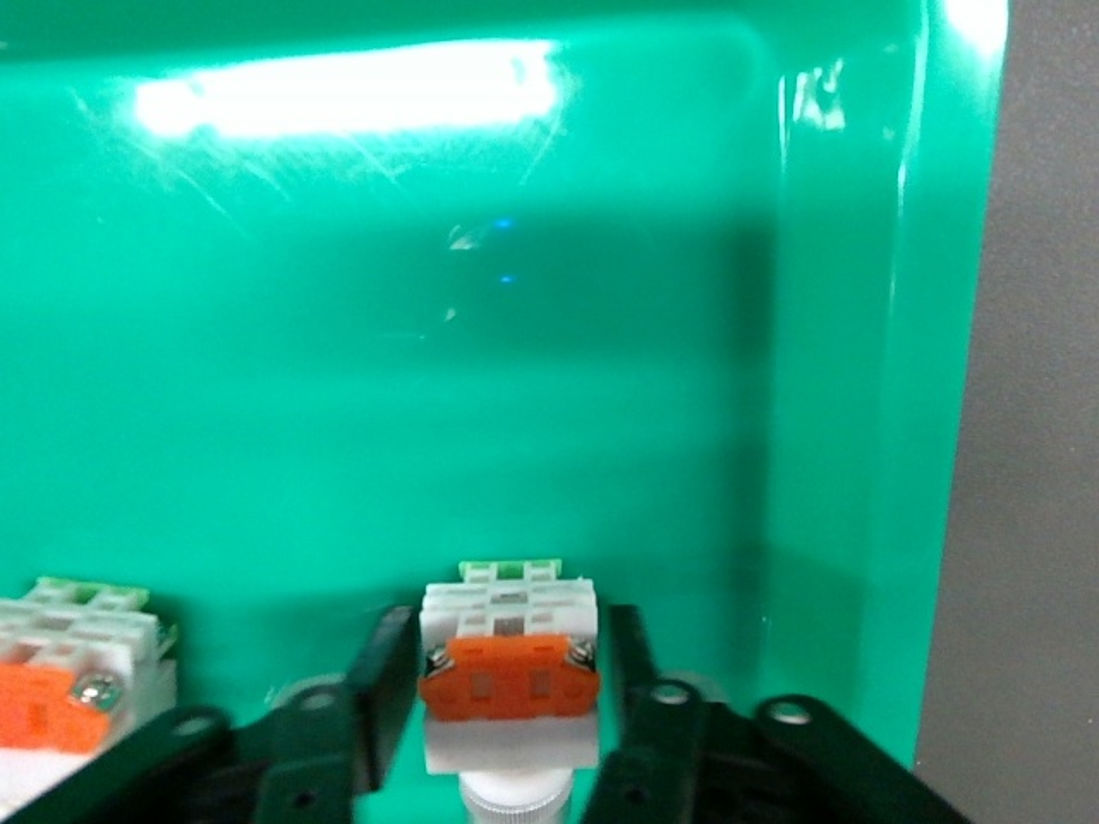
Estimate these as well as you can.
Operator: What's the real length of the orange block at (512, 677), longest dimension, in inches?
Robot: ~1.4 in
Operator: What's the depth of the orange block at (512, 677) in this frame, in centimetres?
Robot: ~13.3 cm
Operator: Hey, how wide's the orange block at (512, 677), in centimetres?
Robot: ~1.7 cm
